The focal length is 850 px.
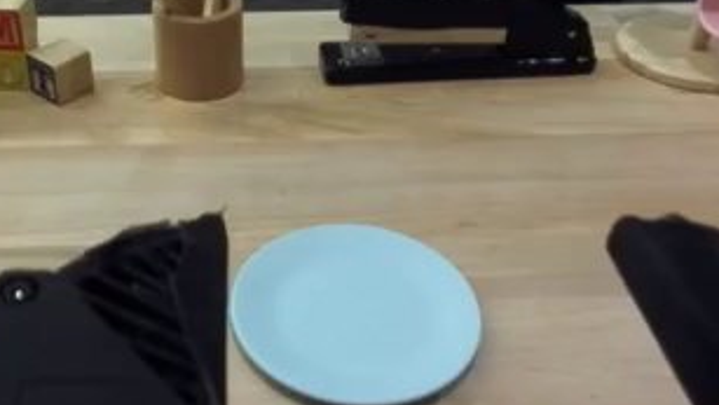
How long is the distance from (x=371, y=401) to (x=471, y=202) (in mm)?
158

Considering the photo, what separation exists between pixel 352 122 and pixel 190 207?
0.13 meters

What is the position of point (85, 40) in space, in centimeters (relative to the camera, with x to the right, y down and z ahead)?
(-20.1, -11.9, 60.3)

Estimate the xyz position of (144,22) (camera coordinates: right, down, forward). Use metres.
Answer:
(-0.165, -0.138, 0.633)

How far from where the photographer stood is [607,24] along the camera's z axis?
0.67 metres

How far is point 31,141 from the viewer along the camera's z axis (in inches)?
19.69

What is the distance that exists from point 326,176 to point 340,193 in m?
0.02

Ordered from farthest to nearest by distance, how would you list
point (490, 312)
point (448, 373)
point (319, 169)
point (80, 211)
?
point (319, 169), point (80, 211), point (490, 312), point (448, 373)

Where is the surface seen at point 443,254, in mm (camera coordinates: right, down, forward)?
(42, 26, 449)

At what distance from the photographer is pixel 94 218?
1.468ft

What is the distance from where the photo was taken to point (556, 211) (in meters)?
0.48

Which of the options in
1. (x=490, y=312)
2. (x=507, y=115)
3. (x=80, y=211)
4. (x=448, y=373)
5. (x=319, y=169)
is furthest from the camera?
(x=507, y=115)

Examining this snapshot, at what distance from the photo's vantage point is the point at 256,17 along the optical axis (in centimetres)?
65.0

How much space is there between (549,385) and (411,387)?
0.204 feet

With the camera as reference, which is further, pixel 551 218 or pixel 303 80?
pixel 303 80

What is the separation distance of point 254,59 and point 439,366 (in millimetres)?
296

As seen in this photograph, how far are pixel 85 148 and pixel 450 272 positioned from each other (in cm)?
23.0

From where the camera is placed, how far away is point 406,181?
0.50 meters

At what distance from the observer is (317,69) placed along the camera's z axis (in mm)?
593

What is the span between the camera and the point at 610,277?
1.465ft

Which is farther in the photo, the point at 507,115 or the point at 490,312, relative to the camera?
the point at 507,115

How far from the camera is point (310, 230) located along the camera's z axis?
0.44 metres

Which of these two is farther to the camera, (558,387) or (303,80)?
(303,80)
